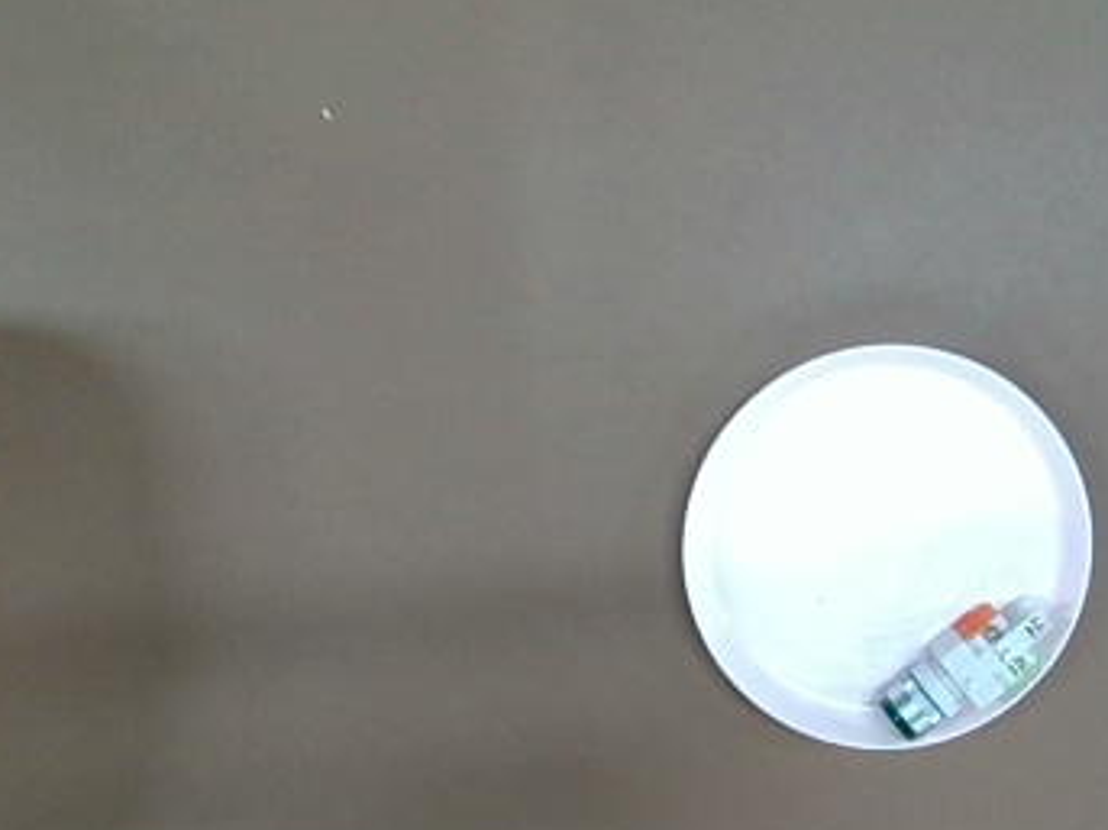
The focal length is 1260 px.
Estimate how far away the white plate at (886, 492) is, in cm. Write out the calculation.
Actual size ≈ 18.5 cm
Opposite edges: (683, 547), (1090, 547)
Size in pixels = 1090 - 683 = 407 px
Depth = focal length × actual size / size in pixels = 1260 × 18.5 / 407 = 57.3 cm
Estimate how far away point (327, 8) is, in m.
0.553
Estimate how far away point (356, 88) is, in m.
0.558
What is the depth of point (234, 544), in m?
0.595
